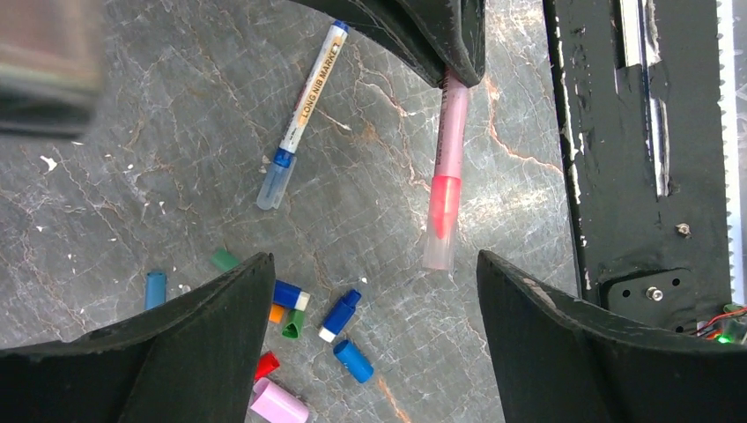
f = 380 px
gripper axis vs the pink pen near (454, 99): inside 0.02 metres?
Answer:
no
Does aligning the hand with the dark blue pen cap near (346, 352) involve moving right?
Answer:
no
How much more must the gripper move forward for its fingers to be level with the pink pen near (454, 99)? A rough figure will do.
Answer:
roughly 5 centimetres
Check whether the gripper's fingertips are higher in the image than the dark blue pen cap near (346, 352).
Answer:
yes
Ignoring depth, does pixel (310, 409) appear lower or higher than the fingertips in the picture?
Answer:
lower
